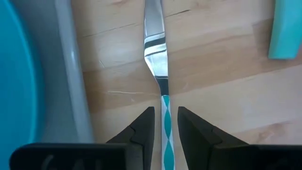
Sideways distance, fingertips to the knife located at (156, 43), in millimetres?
7 left
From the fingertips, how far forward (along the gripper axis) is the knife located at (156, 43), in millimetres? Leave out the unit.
36
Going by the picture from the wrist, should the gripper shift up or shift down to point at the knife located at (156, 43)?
up
